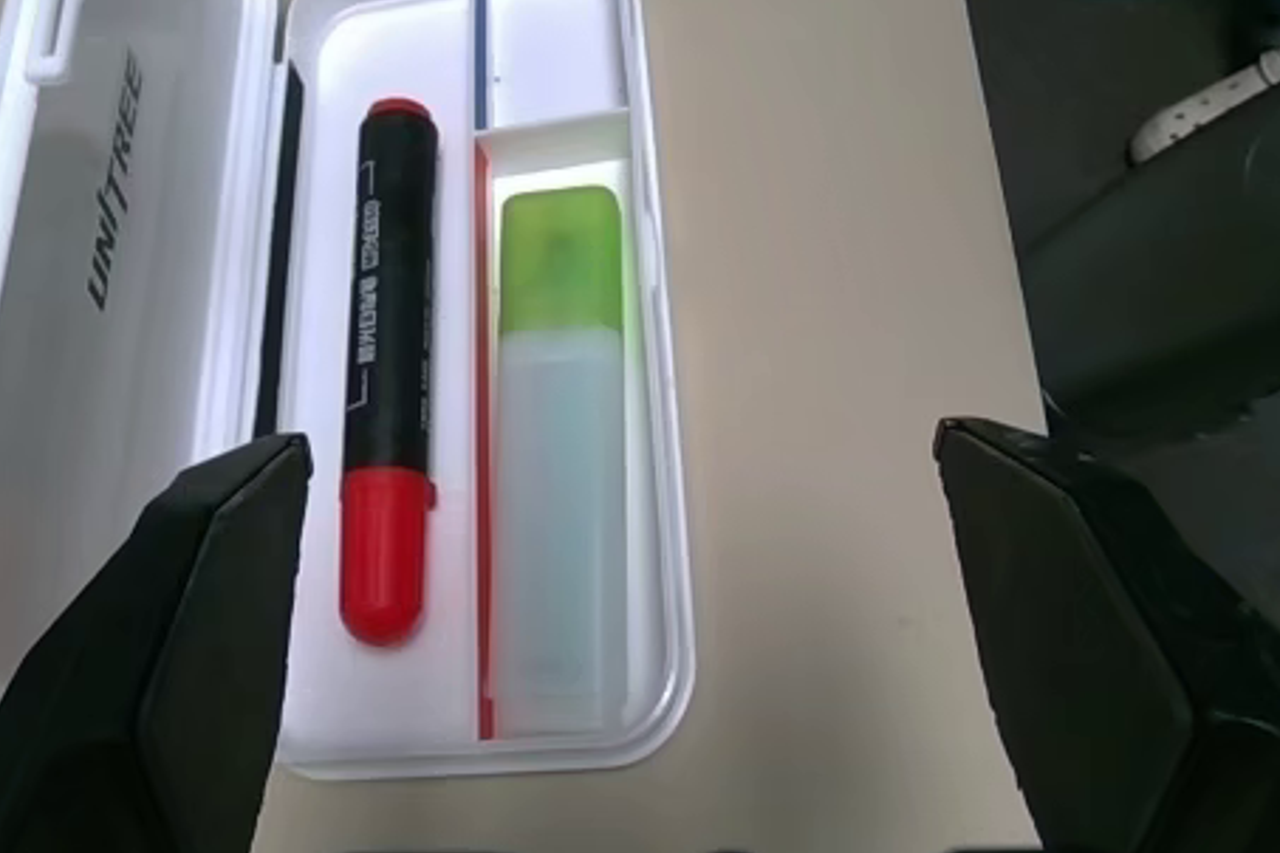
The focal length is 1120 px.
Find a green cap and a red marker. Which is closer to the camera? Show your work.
Green cap: at (558, 235), depth ≈ 24.6 cm
Red marker: at (388, 492), depth ≈ 22.3 cm
Compare the depths: 22.3 < 24.6
Answer: red marker
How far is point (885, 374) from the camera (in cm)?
22.9
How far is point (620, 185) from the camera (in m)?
0.257
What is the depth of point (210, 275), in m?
0.235
